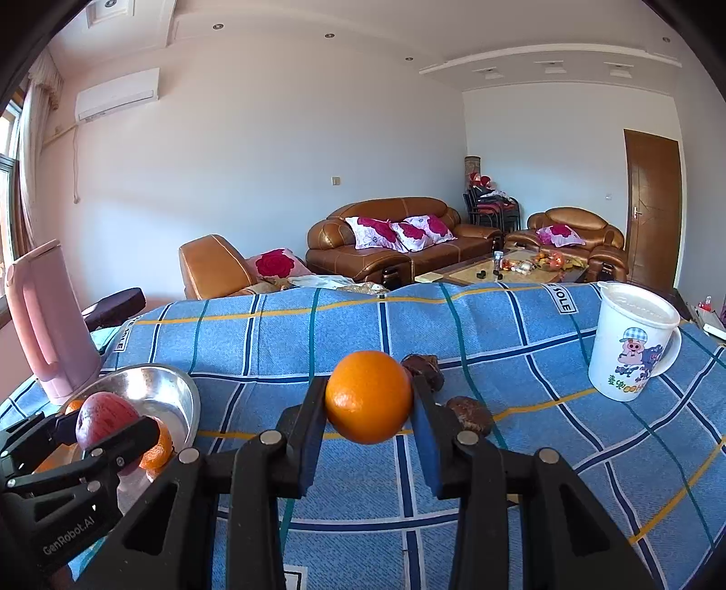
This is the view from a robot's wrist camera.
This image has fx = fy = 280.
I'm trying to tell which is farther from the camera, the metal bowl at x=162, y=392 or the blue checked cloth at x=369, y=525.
The metal bowl is the farther one.
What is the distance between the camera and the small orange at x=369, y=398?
4 inches or so.
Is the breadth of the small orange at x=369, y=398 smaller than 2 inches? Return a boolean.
True
